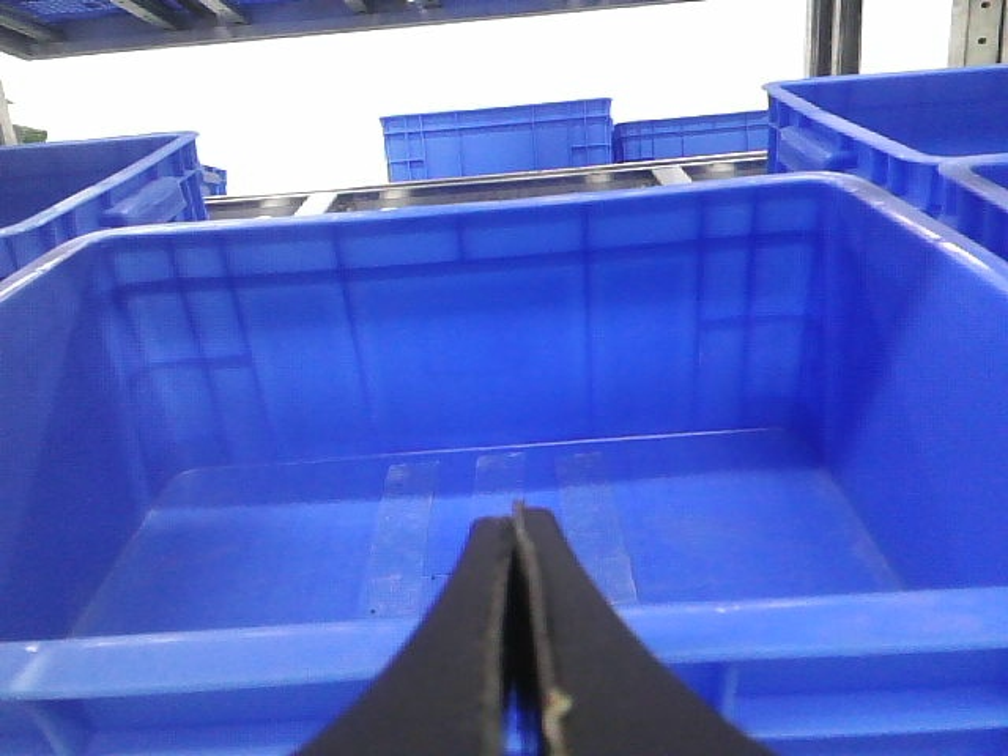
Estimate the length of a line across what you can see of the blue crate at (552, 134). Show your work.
True size ≈ 42.6 cm
Edge pixels: (387, 149), (610, 131)
Apparent size = √((610 - 387)² + (149 - 131)²) = 224 px
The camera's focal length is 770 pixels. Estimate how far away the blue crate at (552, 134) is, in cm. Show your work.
Distance = focal length · true size / apparent size = 770 · 42.6 / 224 = 146.4 cm
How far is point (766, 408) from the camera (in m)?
0.484
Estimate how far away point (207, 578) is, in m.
0.413
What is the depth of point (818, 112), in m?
0.603
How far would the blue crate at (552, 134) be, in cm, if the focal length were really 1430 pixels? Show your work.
Distance = focal length · true size / apparent size = 1430 · 42.6 / 224 = 272.0 cm
